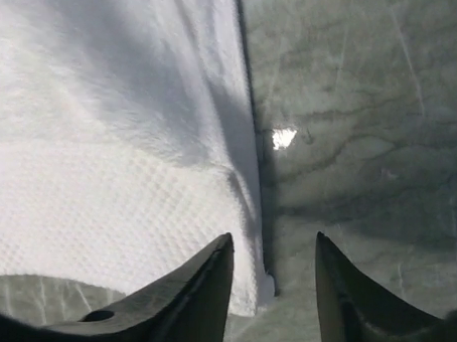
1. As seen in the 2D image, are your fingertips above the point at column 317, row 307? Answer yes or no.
Yes
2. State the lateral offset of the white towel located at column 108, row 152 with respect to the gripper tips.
7.2 centimeters to the left
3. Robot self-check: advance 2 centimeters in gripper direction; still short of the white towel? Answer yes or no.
Yes
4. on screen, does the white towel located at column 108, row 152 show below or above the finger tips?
Above
